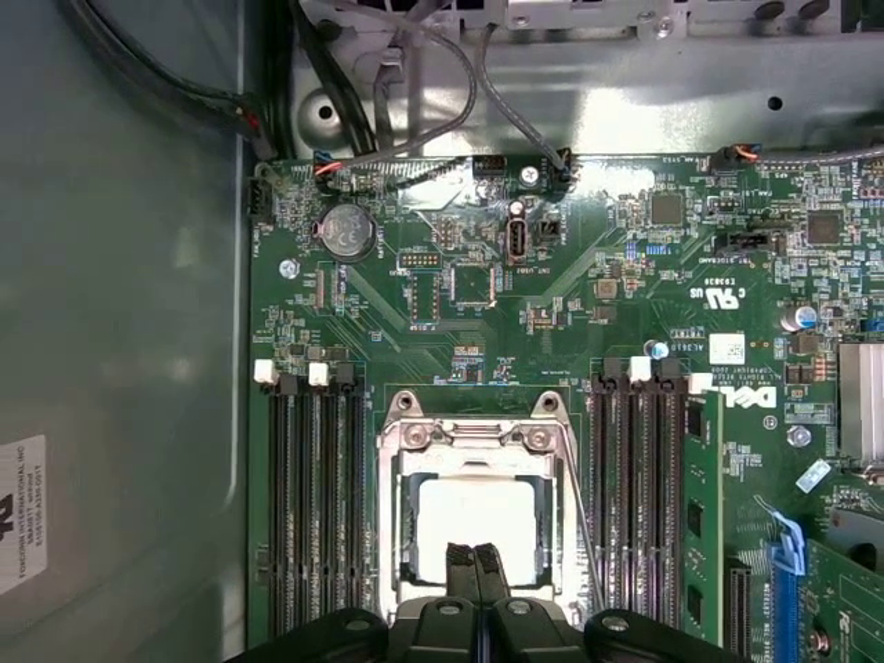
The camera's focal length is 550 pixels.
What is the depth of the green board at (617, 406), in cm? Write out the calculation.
Real size ≈ 22.4 cm
Opposite edges: (251, 405), (836, 407)
Size in the image = √((836 - 251)² + (407 - 405)²) = 585 px
Depth = focal length × real size / size in the image = 550 × 22.4 / 585 = 21.1 cm
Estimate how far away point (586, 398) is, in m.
0.208
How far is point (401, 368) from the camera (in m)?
0.213
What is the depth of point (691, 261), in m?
0.207
